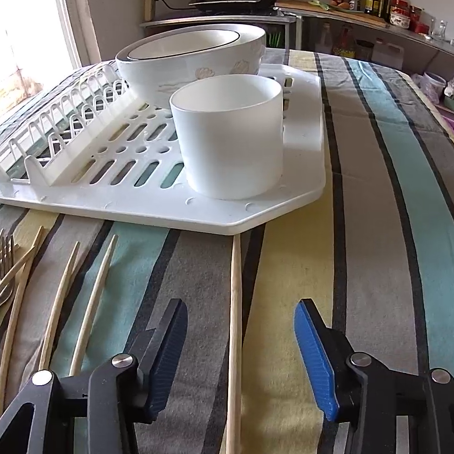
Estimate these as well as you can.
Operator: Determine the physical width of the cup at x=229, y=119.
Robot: 6.1 centimeters
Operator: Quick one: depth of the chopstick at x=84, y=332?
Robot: 13.1 centimeters
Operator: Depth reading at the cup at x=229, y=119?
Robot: 13.2 centimeters
